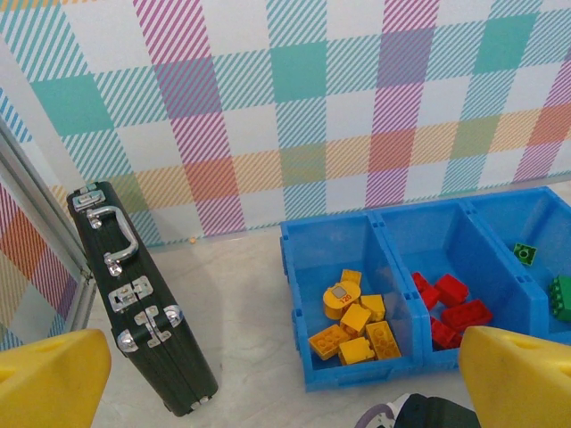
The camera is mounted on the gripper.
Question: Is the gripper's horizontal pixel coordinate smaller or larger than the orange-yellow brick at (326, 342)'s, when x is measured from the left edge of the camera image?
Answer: smaller

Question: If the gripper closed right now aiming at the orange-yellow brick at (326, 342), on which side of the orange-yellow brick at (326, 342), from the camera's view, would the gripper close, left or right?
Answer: left

